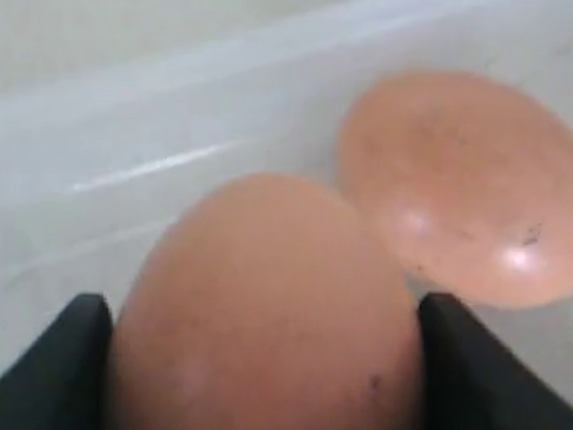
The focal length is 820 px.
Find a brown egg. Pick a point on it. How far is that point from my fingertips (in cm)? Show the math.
Where the fingertips would meet: at (265, 353), depth ≈ 12.0 cm
Brown egg: at (265, 374), depth ≈ 9.0 cm
Ahead = object depth − fingertip depth = 9.0 − 12.0 = -3.0 cm
Right of the fingertips ≈ 0.0 cm
Down from the fingertips ≈ -0.6 cm
Straight-line distance = √(ahead² + right² + down²) = √((-3.0)² + 0.0² + (-0.6)²) = 3.1 cm
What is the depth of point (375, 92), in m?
0.187
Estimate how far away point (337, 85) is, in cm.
20.8
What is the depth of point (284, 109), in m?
0.206
